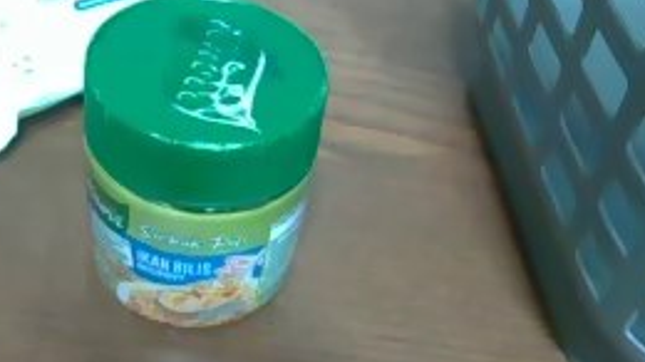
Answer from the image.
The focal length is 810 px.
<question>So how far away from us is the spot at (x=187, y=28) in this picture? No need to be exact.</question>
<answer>227 mm</answer>
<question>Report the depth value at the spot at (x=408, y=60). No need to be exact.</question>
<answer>373 mm</answer>
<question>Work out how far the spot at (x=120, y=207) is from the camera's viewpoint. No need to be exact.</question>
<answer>221 mm</answer>
